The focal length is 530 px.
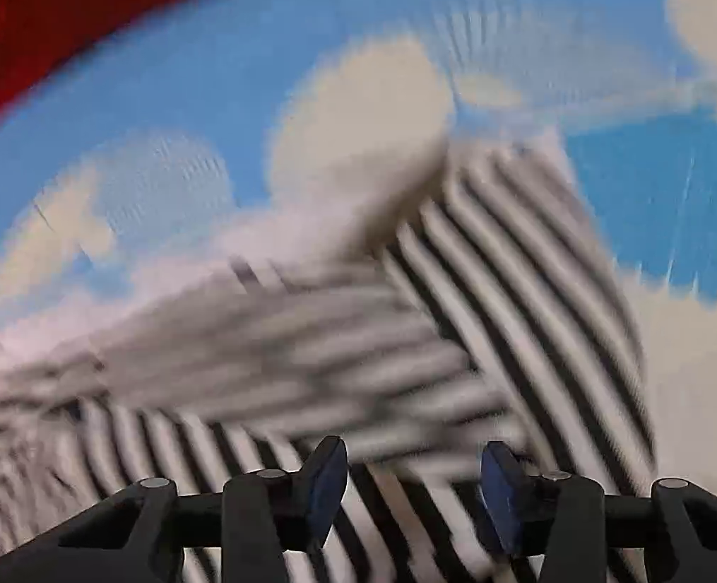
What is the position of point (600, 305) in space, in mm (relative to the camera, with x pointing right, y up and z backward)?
(107, -5, -218)

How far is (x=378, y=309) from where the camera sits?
0.252m

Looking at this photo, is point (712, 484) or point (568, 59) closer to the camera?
point (712, 484)

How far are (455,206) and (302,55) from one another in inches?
9.05

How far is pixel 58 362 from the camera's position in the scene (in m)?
0.316

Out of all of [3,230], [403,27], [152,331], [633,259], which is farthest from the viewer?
[3,230]

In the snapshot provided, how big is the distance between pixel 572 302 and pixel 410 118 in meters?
0.165

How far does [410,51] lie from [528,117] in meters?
0.122

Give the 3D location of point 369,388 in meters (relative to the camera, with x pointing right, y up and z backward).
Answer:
(0.004, -0.043, -0.232)

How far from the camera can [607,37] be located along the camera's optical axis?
1.027ft

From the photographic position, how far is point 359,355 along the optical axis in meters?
0.243

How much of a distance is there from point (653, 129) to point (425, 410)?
0.205 metres

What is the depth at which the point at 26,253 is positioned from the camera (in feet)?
1.349

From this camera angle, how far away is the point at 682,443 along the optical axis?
0.174 meters

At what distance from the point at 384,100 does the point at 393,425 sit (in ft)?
0.730

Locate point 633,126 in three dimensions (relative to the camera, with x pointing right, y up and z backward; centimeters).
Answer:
(15.5, 9.8, -26.4)

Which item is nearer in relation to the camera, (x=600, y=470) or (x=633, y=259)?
(x=600, y=470)

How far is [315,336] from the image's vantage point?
10.08 inches

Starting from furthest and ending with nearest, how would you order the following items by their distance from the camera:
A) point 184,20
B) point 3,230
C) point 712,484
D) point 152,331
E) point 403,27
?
point 184,20 > point 3,230 > point 403,27 > point 152,331 > point 712,484

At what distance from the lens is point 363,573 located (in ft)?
0.616

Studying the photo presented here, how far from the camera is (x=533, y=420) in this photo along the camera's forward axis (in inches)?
7.88

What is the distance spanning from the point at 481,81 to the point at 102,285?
0.291 meters

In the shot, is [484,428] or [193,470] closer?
[484,428]
